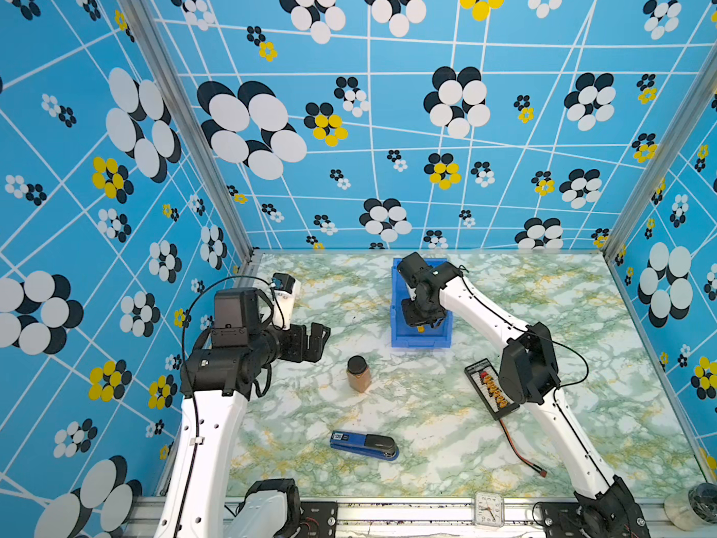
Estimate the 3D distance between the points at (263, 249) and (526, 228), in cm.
85.9
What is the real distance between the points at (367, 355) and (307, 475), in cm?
30.8
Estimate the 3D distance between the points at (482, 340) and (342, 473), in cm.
47.7
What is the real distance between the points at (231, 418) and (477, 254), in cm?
92.4
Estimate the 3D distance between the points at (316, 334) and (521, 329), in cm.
35.4
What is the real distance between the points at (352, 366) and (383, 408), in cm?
13.8
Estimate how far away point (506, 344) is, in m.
0.642
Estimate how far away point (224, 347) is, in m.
0.528
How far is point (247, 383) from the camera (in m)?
0.492
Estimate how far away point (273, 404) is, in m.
0.909
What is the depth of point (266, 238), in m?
1.236
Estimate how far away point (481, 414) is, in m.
0.894
